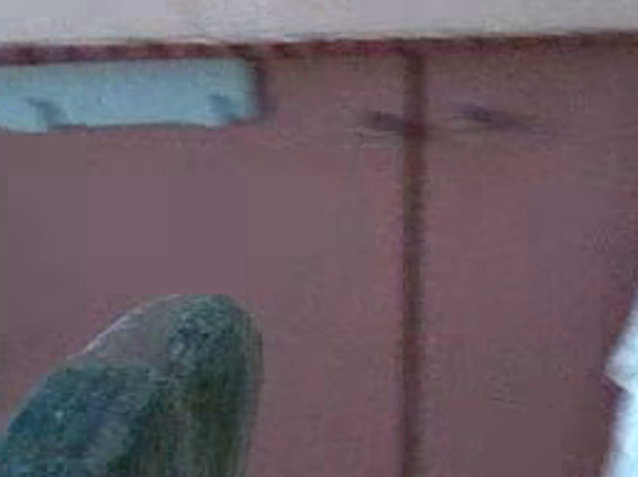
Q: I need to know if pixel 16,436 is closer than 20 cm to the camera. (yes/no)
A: Yes
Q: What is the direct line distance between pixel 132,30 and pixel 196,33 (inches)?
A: 1.2 in
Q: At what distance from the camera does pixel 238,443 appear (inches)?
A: 3.8 in
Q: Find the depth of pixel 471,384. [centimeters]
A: 75.7 cm
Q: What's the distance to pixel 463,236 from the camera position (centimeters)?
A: 66.3 cm
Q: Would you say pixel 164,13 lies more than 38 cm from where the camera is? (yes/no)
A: Yes
